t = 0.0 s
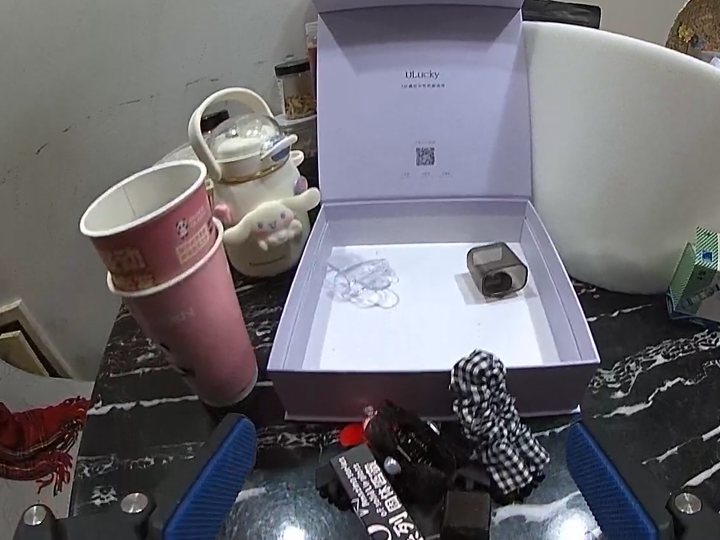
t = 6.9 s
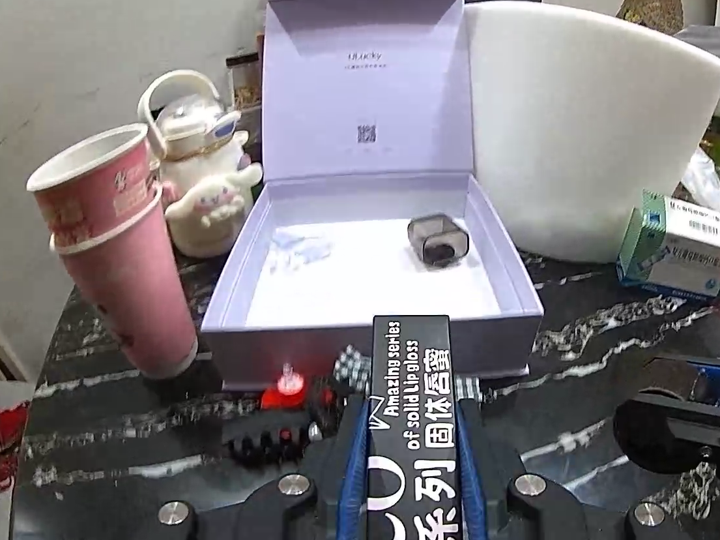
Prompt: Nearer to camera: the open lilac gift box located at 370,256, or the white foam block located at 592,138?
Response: The white foam block.

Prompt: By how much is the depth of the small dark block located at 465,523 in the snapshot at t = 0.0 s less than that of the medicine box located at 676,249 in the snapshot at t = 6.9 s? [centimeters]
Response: 13.0 cm.

